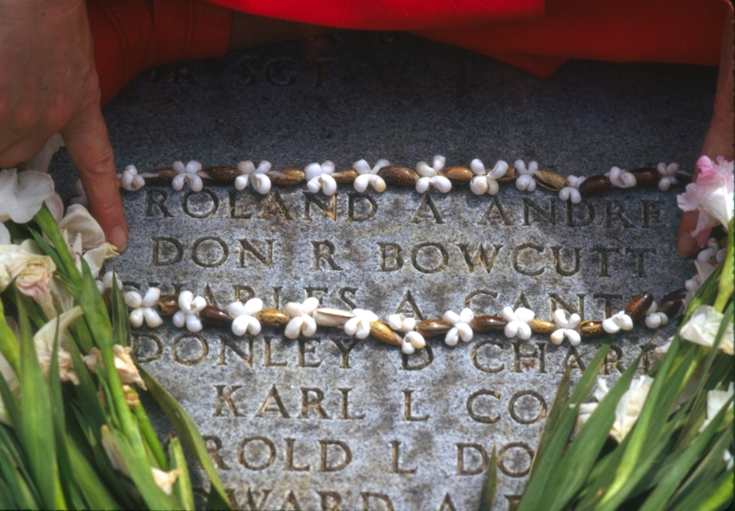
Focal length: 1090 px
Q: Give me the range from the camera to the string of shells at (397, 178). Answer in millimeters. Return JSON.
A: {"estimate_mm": 634}
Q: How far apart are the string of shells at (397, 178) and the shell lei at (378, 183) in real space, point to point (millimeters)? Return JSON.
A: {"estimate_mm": 12}
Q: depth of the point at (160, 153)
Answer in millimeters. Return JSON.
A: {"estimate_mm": 644}
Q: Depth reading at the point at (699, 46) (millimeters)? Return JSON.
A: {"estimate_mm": 635}
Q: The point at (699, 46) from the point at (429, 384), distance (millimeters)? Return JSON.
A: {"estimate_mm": 251}
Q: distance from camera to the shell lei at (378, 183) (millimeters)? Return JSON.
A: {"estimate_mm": 633}
